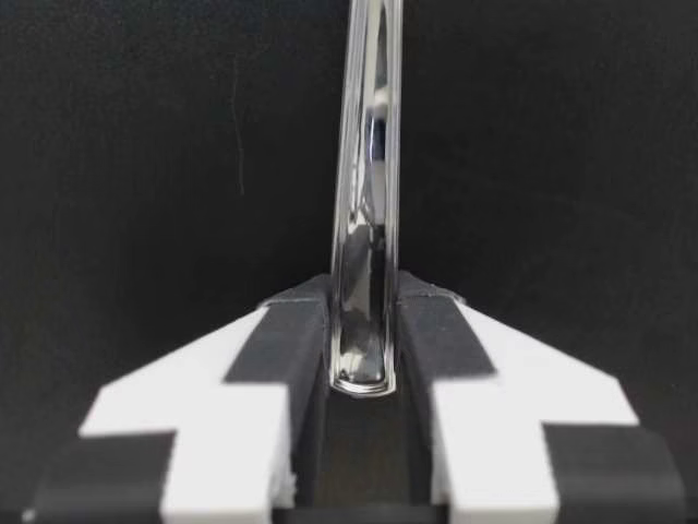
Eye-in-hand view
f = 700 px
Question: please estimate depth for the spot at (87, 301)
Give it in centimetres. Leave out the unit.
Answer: 13.5

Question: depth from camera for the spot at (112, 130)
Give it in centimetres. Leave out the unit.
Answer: 12.7

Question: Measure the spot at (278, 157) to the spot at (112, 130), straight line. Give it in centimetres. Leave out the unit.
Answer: 3.0

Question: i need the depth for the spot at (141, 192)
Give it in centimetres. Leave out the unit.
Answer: 13.0

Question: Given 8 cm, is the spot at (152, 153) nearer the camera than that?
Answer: no

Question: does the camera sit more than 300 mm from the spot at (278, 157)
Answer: no

